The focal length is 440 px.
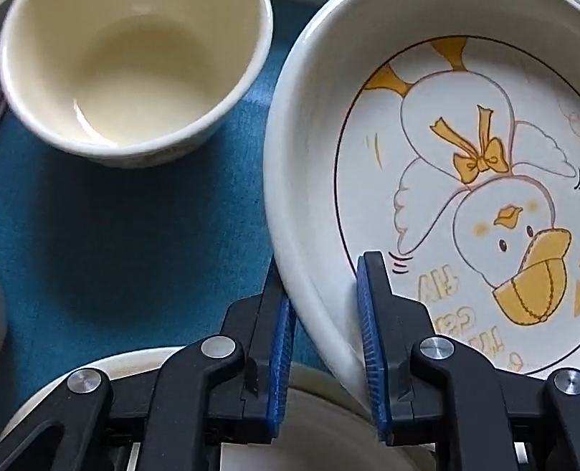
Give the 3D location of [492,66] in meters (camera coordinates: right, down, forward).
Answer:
(0.075, -0.061, 0.143)

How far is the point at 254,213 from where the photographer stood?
0.663 ft

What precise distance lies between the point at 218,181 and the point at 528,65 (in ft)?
0.470

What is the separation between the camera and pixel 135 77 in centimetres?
19.6

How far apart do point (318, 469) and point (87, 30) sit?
0.214m

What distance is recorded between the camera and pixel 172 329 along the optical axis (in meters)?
0.186

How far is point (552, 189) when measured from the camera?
14.3cm

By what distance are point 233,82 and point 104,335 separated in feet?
0.402

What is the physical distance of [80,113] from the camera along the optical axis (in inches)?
7.43

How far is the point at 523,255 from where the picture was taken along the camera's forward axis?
0.453ft

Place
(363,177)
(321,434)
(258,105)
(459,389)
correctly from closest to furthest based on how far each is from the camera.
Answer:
1. (459,389)
2. (363,177)
3. (321,434)
4. (258,105)

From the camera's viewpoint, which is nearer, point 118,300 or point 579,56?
point 579,56

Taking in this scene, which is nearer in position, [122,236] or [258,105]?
[122,236]

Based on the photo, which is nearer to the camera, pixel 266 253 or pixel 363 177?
pixel 363 177

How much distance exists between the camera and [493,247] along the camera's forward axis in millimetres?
136

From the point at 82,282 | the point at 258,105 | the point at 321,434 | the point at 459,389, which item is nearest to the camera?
the point at 459,389

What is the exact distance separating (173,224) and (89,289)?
0.162 ft

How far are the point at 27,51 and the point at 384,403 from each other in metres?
0.180

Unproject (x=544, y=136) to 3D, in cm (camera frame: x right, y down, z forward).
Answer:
(9.6, -3.4, 14.4)

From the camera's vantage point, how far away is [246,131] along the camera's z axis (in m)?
0.208

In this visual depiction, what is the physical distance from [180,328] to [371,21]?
0.471ft

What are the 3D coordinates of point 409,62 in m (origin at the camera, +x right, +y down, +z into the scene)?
(0.040, -0.058, 0.138)

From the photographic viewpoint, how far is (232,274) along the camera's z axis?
0.640ft
